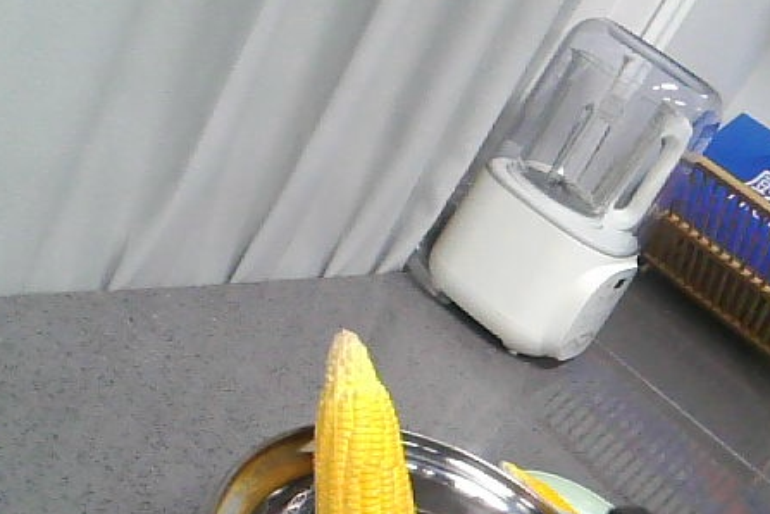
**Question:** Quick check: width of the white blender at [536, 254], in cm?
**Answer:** ~19.1 cm

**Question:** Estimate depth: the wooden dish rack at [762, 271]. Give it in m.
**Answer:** ~1.412 m

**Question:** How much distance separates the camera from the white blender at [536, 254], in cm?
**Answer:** ~93.3 cm

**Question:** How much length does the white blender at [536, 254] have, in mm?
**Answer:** ~358 mm

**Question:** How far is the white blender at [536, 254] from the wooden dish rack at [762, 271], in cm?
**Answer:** ~61.8 cm

